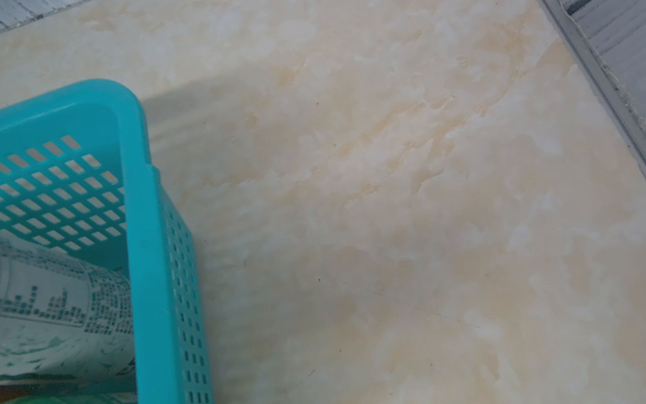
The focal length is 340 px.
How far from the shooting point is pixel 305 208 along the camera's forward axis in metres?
0.257

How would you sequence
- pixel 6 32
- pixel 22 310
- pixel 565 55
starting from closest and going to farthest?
pixel 22 310 → pixel 565 55 → pixel 6 32

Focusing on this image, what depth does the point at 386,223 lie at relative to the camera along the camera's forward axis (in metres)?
0.238

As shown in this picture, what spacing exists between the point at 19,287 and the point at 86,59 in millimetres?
301

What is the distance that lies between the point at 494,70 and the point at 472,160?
3.03 inches

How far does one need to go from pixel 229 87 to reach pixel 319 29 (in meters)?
0.093

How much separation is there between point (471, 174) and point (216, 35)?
262mm

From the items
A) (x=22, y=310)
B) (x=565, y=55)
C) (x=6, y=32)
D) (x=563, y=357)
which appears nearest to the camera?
(x=22, y=310)

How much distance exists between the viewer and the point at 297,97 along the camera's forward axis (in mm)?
298

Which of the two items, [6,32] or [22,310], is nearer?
[22,310]

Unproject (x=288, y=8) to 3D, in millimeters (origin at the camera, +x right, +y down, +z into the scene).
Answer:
(-29, -163, 340)

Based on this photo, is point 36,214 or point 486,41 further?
point 486,41

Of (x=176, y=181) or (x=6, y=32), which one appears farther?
(x=6, y=32)

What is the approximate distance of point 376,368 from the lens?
20.3cm

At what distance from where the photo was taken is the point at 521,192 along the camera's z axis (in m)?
0.224

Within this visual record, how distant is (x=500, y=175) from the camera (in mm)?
233

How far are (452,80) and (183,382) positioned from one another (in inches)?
10.24

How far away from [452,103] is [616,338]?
0.183 m

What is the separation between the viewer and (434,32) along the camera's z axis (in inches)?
11.53

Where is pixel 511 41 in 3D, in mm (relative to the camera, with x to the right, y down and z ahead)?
(153, -119, 273)

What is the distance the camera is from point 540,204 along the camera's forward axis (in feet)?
0.716

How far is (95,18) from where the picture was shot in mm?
396

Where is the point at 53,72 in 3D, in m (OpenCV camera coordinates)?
(-0.259, -0.114, 0.378)
